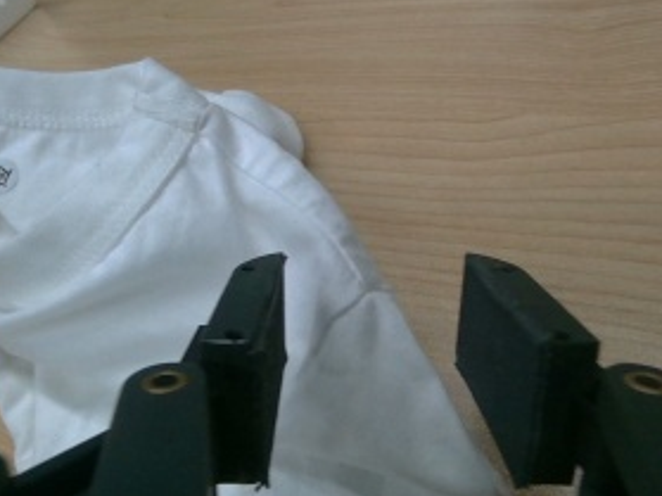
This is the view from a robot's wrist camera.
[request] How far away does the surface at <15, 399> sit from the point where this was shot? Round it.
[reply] about 17 centimetres
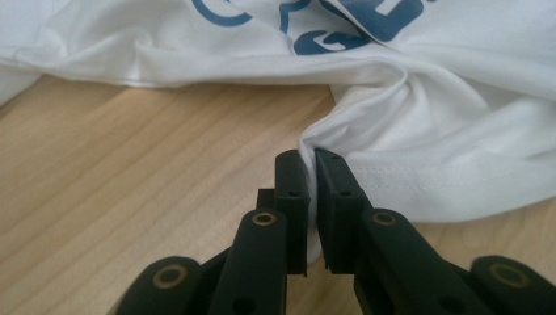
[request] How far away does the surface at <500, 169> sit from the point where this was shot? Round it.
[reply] about 10 centimetres
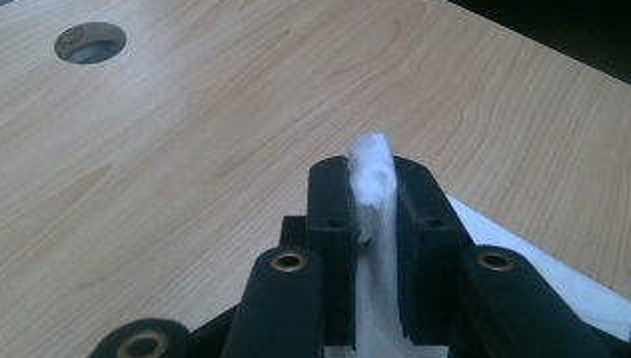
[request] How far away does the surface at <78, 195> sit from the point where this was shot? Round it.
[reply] about 24 centimetres
